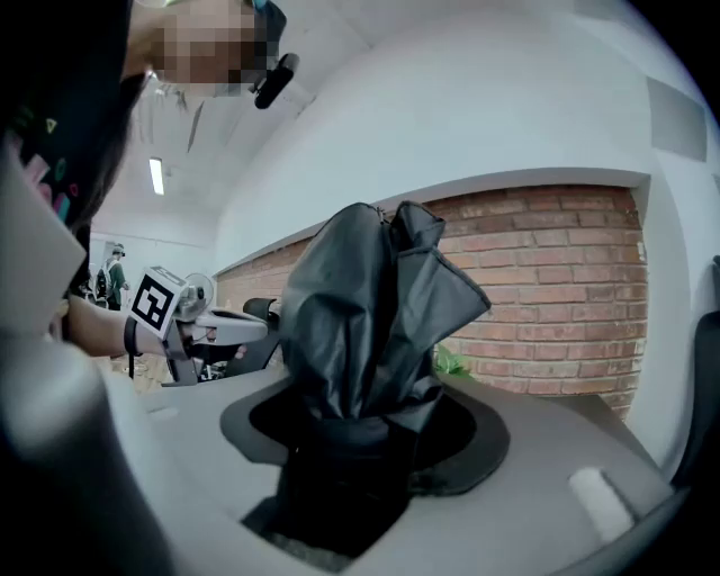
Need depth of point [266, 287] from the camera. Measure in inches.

54.1

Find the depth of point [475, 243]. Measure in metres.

0.491

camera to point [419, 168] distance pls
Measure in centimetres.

47.3

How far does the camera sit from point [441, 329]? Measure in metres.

0.067

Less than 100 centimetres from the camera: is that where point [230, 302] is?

no

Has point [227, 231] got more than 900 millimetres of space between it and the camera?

yes

